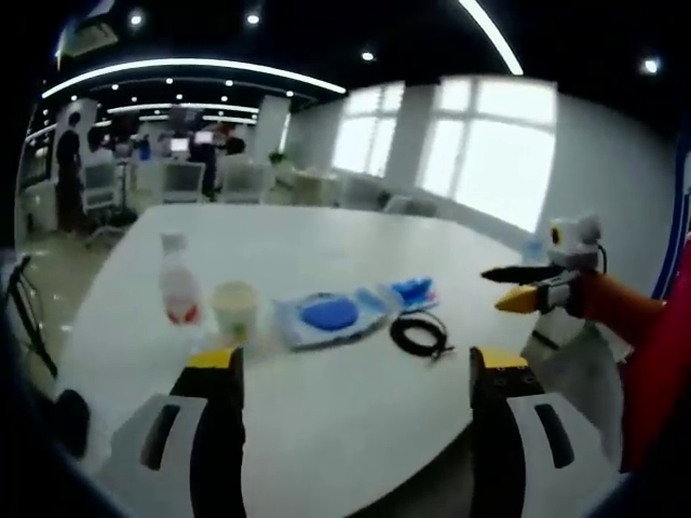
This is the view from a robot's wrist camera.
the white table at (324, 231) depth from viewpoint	0.885 m
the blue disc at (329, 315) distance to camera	0.396 m
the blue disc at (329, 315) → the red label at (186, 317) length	0.244 m
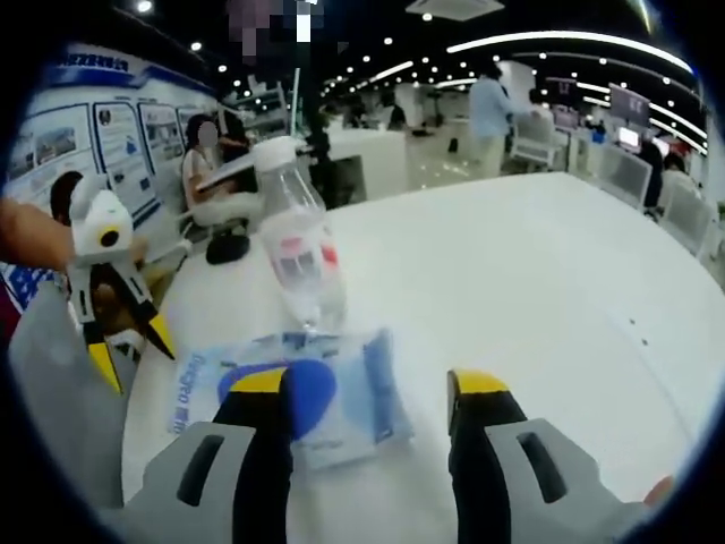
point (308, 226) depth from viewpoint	0.167 m
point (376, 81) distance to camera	3.801 m
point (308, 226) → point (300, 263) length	0.029 m
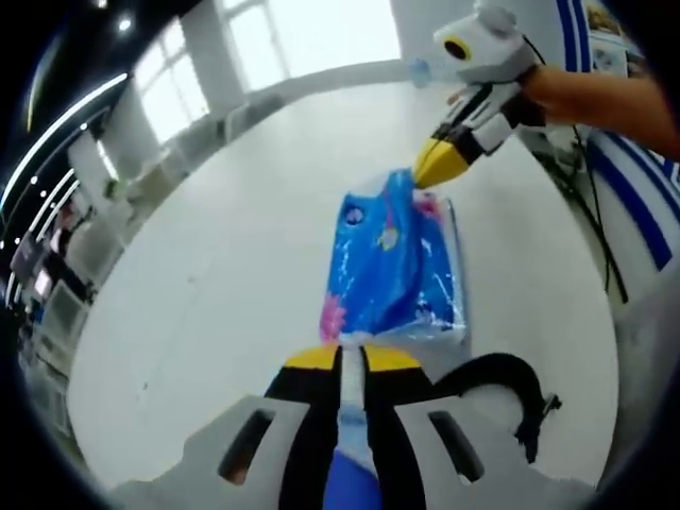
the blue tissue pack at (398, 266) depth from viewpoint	0.149 m
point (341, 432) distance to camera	0.132 m
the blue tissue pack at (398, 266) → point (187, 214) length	0.575 m
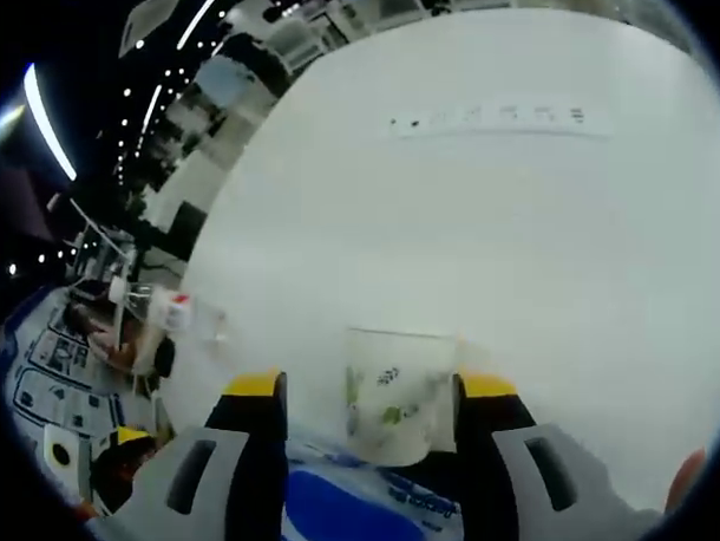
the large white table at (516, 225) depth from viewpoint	0.161 m
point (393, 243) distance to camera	0.214 m
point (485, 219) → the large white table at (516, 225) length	0.026 m
